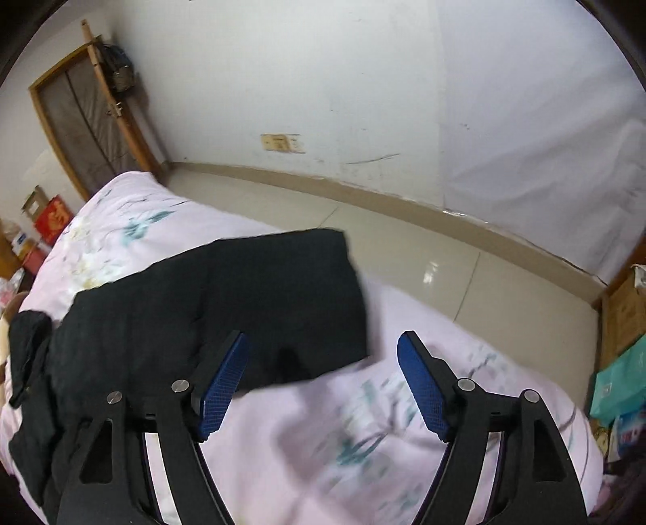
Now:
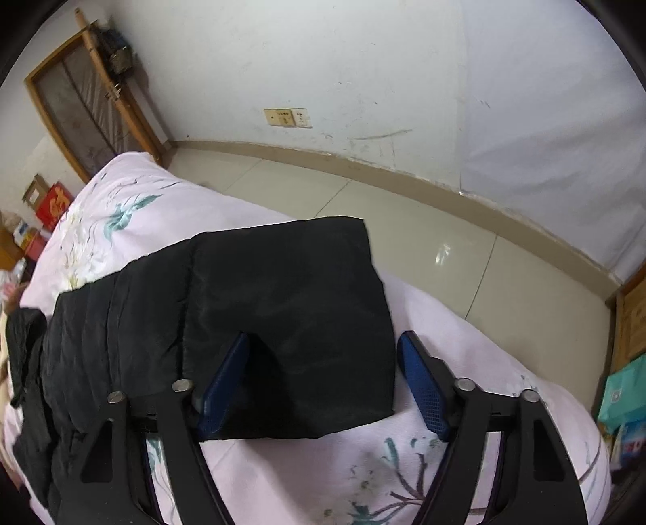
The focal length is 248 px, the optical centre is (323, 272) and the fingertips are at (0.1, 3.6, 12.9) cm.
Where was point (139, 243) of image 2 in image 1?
[160, 249]
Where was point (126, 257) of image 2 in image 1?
[148, 261]
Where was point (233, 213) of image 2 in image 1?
[241, 226]
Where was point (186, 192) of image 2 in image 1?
[196, 209]
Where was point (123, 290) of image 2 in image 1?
[148, 286]
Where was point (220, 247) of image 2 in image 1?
[234, 252]
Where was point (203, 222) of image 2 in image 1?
[217, 232]
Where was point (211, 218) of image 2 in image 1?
[223, 229]
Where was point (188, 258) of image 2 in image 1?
[208, 260]
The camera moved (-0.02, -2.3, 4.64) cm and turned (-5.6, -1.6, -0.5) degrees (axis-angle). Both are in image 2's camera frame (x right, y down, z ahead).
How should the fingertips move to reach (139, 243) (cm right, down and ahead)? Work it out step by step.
Same point in image 1: (160, 249)
Lens distortion: too large to triangulate
Depth by eye: about 20.4 cm
Right of the camera: about -19.0 cm
Down from the camera: about -3.0 cm
Offset = (right, down, depth) - fingertips = (-19.0, -3.0, 20.4) - (0.1, 3.6, 12.9) = (-19.1, -6.6, 7.5) cm
Would closing now pinch that exact spot? no
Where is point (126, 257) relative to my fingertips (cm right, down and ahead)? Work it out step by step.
Same point in image 1: (148, 261)
Lens distortion: too large to triangulate
Depth by eye: about 19.7 cm
Right of the camera: about -20.3 cm
Down from the camera: about -1.5 cm
Offset = (right, down, depth) - fingertips = (-20.3, -1.5, 19.7) - (0.1, 3.6, 12.9) = (-20.4, -5.1, 6.8) cm
Would closing now pinch that exact spot? no
